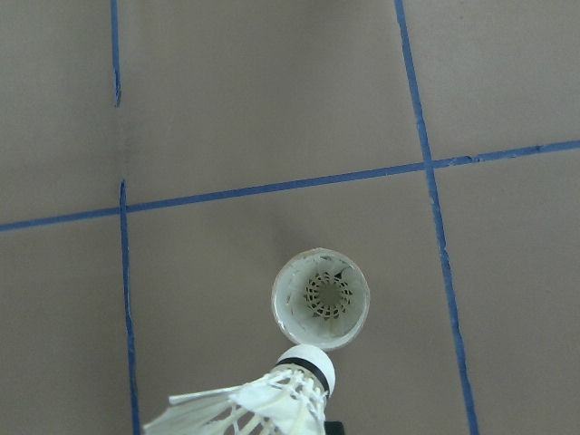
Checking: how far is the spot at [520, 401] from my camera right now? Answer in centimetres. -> 46.5cm.
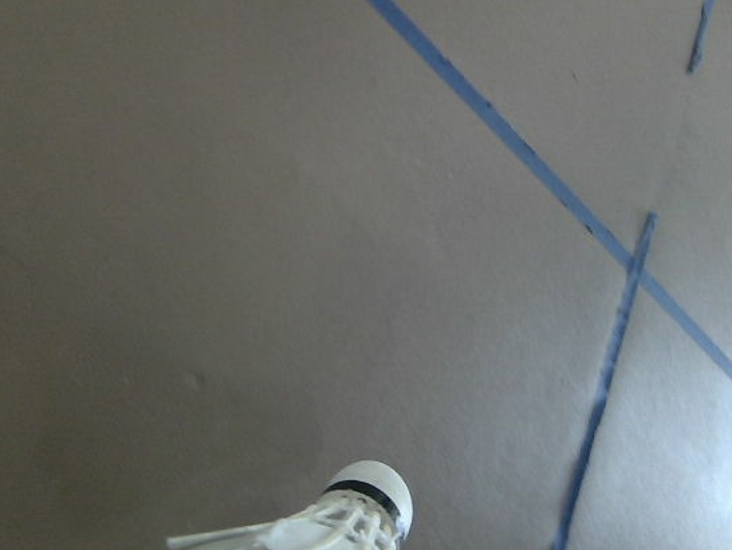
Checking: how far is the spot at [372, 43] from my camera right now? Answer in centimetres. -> 24.2cm.
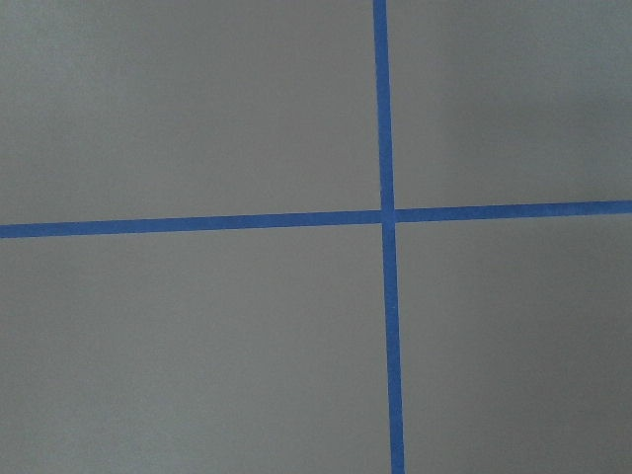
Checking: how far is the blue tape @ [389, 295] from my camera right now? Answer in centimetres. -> 35.1cm.
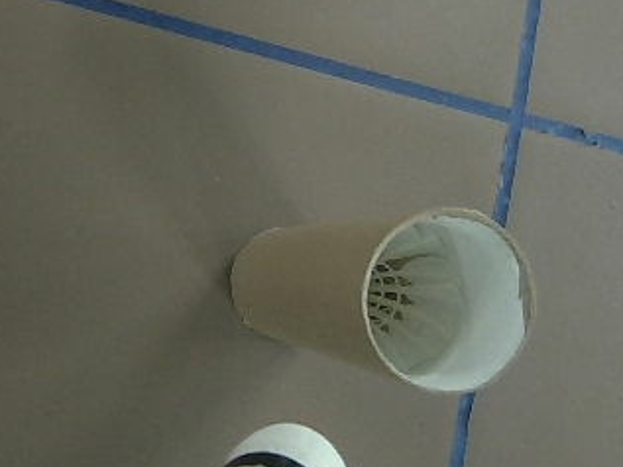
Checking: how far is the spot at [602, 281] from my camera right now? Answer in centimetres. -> 60.7cm.
